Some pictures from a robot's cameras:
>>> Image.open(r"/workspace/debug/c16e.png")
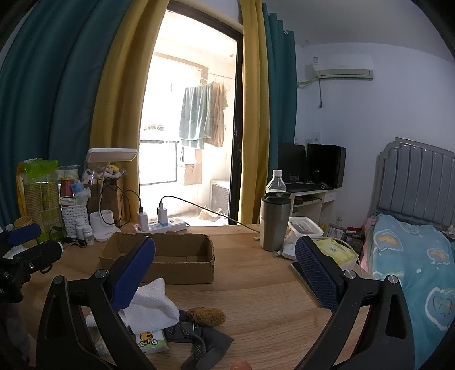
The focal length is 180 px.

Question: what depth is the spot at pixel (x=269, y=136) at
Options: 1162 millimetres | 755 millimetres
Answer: 1162 millimetres

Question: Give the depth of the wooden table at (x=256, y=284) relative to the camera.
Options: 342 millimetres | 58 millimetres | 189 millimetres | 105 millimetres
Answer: 342 millimetres

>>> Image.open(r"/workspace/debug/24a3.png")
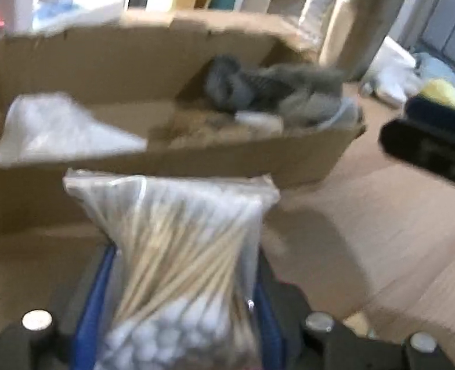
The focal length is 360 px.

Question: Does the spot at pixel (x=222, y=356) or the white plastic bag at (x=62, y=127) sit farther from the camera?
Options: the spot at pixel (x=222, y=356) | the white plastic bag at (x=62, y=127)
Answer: the white plastic bag at (x=62, y=127)

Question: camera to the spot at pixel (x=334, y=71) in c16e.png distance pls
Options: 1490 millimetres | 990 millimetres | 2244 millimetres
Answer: 1490 millimetres

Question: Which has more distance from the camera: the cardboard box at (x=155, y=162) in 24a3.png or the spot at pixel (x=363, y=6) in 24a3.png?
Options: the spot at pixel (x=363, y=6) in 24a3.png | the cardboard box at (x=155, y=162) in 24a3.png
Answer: the spot at pixel (x=363, y=6) in 24a3.png

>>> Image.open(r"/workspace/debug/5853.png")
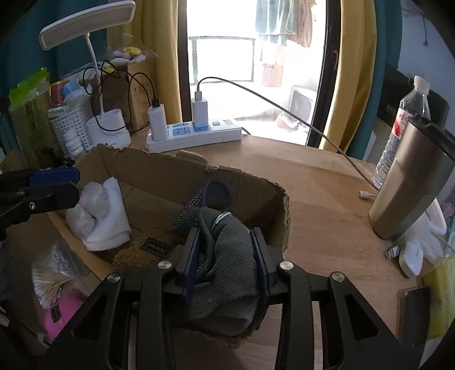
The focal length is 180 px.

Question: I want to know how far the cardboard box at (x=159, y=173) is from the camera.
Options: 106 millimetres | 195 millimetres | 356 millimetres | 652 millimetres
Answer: 195 millimetres

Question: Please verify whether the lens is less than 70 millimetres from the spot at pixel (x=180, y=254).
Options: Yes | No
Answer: No

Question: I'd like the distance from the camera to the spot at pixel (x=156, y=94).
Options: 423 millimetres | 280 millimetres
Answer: 423 millimetres

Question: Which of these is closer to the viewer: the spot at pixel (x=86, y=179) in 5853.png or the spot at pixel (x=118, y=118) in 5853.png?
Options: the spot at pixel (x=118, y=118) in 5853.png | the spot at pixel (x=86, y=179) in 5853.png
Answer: the spot at pixel (x=86, y=179) in 5853.png

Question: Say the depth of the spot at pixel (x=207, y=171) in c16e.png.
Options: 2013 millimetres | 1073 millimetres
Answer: 2013 millimetres

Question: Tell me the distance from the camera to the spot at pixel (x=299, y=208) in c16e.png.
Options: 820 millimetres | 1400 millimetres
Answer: 1400 millimetres

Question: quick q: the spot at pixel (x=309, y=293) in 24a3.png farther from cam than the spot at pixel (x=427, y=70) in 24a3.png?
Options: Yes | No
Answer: No

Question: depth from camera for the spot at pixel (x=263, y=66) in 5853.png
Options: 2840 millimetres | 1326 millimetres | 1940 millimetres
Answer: 1326 millimetres

